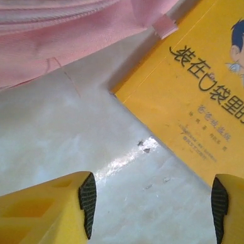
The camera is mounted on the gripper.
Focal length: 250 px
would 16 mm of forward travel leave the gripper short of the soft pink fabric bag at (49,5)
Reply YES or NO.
YES
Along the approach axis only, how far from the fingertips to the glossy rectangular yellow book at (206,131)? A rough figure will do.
10 cm
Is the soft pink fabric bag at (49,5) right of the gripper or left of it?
left
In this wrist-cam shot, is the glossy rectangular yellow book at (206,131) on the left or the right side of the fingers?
right
